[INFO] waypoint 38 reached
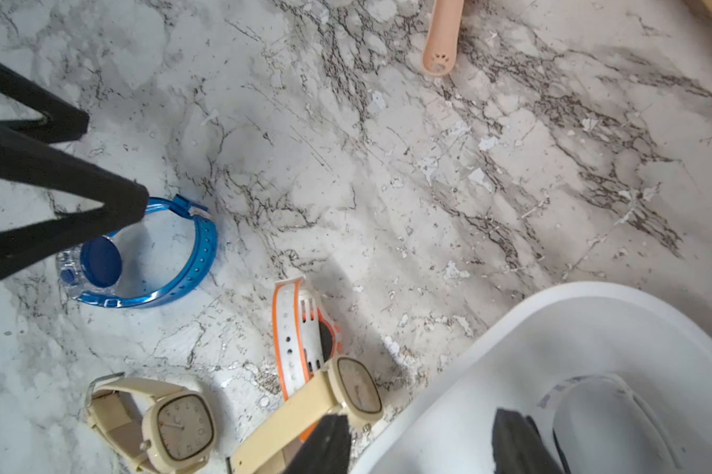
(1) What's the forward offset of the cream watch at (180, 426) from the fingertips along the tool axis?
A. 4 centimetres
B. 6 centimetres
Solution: B
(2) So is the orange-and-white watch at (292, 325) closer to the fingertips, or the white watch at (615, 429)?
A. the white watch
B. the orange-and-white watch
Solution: B
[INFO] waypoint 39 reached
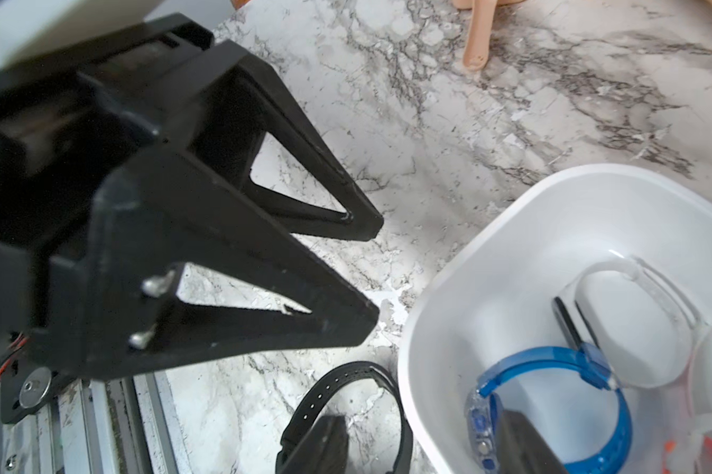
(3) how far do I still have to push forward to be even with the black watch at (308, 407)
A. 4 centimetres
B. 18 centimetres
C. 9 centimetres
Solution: C
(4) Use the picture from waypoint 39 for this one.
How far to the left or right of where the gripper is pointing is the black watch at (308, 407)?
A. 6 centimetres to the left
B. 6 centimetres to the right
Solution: A
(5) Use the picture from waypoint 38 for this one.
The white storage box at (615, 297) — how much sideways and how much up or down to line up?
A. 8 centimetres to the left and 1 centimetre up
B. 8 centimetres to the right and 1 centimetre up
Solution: B
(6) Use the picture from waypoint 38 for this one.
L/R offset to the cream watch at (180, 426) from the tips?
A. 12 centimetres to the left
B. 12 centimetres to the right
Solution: A
